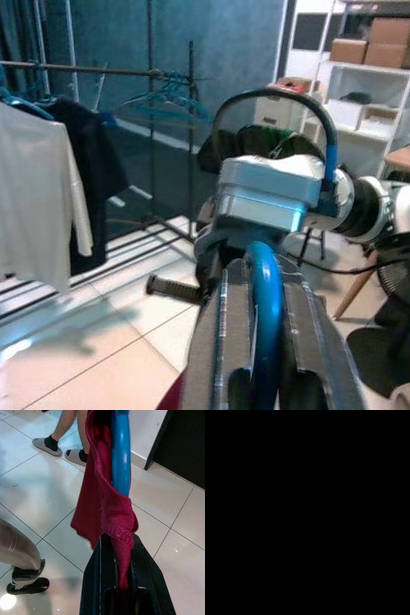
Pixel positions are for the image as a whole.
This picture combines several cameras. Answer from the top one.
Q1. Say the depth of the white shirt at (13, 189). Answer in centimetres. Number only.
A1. 110

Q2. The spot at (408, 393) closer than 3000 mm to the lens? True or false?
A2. true

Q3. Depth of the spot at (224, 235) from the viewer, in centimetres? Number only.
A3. 20

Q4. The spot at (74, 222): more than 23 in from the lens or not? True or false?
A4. true

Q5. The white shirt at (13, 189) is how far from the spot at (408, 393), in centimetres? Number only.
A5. 142

